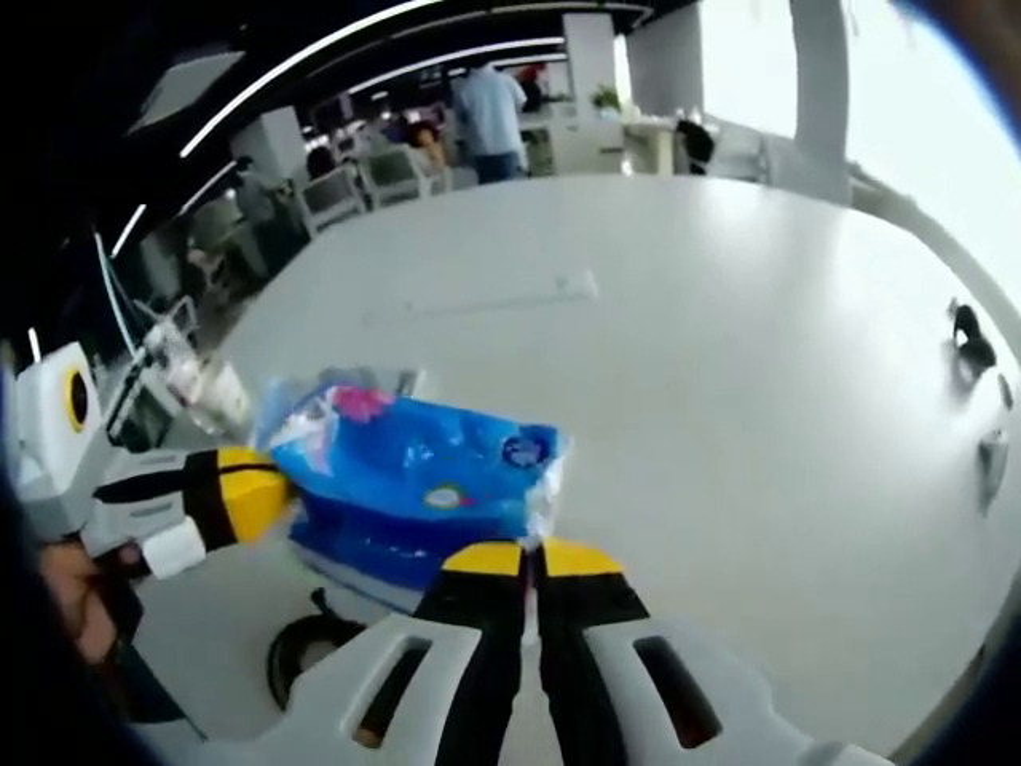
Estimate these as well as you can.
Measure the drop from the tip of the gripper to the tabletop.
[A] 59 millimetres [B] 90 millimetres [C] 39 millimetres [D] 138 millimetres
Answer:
B
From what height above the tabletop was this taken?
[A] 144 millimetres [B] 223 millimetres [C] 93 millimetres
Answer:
B
